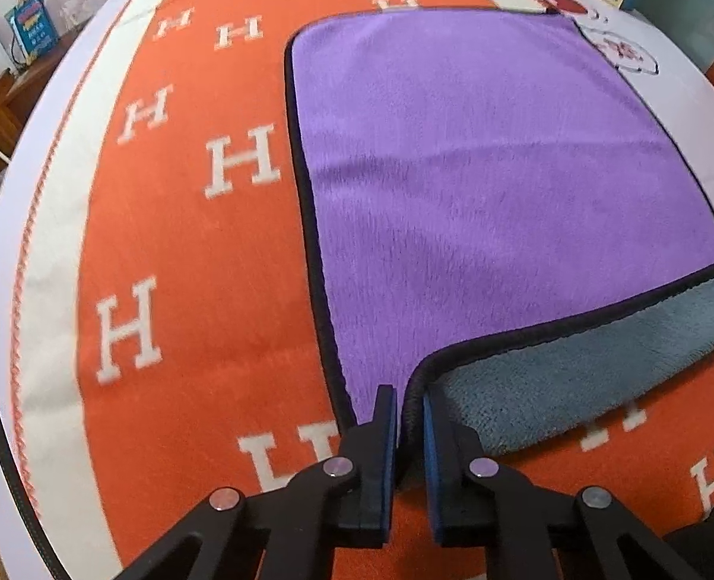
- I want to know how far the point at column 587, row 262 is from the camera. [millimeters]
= 162
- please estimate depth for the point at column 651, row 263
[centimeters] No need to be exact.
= 16
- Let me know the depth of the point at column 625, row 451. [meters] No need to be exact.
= 0.13
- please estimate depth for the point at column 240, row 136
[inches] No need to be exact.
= 8
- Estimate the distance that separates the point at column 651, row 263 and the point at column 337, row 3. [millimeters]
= 341
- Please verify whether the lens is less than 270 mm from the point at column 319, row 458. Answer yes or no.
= Yes.
